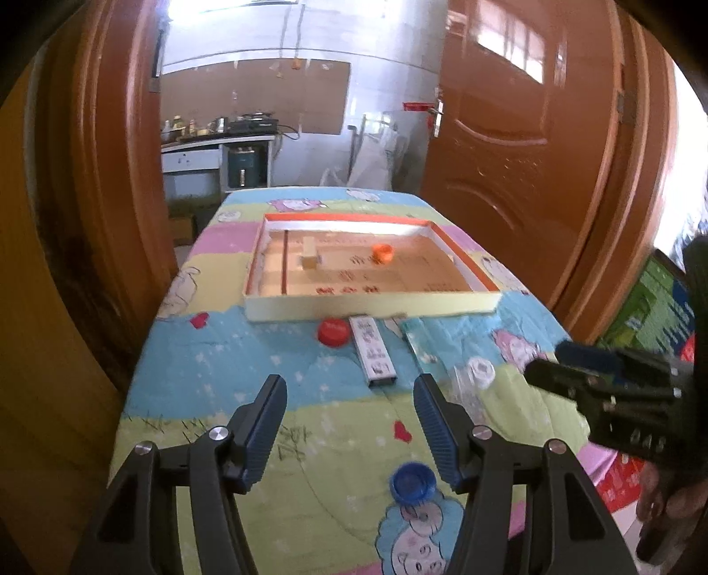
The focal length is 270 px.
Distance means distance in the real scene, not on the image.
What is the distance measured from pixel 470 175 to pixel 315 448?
986 mm

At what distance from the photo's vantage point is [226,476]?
6.0cm

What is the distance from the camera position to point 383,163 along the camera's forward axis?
141.6cm

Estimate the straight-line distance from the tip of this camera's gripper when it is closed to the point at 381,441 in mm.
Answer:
84

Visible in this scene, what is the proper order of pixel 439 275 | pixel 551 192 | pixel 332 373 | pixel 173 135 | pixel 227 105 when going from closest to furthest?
pixel 332 373, pixel 439 275, pixel 551 192, pixel 173 135, pixel 227 105

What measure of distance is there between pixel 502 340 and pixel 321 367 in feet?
0.686

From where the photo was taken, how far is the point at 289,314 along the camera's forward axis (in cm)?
26.3

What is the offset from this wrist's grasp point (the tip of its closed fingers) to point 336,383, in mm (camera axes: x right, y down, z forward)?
(-12, 27, 90)

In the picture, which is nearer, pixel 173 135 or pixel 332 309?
pixel 332 309

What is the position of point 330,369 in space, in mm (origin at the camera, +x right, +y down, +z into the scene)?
(-19, 52, 231)

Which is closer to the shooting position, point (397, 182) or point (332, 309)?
point (332, 309)

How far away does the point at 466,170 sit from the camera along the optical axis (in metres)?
0.844

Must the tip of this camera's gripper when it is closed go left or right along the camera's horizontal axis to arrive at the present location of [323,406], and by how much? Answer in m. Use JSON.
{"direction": "left", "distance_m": 0.022}

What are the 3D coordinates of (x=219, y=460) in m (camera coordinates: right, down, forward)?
(-0.039, 0.044, 0.064)

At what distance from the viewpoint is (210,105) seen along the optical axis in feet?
4.763

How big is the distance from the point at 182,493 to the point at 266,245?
1.106ft

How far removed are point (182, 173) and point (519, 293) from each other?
6.900 ft

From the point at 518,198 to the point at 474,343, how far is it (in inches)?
24.57

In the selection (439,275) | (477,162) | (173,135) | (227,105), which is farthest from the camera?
(227,105)

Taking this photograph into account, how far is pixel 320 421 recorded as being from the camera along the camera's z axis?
190 mm

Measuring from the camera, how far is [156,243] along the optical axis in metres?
0.252

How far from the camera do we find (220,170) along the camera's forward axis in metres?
1.428

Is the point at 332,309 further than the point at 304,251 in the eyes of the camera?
No

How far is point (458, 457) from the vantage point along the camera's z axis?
67 millimetres

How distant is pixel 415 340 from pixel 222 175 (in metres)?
1.775

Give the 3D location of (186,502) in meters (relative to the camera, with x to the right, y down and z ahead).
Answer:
(-0.108, 0.126, 0.118)

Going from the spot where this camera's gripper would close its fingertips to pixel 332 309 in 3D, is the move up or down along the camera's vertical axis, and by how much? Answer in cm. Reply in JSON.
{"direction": "up", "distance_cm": 3.4}
